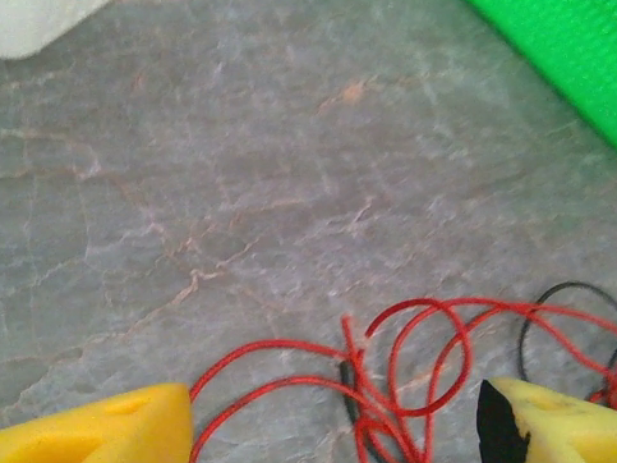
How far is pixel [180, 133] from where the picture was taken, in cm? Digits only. 25.2
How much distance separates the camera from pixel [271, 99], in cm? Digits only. 28.2
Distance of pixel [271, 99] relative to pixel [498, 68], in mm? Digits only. 196
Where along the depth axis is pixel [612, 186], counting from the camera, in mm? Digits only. 373
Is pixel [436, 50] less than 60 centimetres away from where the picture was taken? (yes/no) Yes.
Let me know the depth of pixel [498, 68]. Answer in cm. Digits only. 37.4
